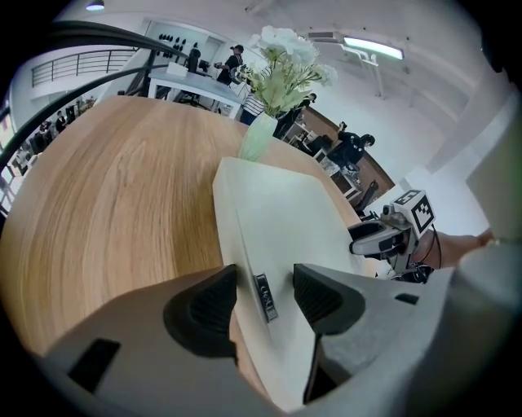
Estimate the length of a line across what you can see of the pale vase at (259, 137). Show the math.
Actual size ≈ 5.1 cm
Endpoints: (246, 132), (269, 142)
Size in the image = √((269 − 246)² + (142 − 132)²) = 25 px
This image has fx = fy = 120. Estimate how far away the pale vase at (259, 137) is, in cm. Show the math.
Distance = focal length × actual size / size in the image = 120 × 5.1 / 25 = 24.5 cm
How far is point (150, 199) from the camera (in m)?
0.133
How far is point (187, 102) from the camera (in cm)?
189.3
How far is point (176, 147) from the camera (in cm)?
20.9
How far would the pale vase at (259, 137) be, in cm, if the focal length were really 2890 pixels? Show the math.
Distance = focal length × actual size / size in the image = 2890 × 5.1 / 25 = 589.6 cm
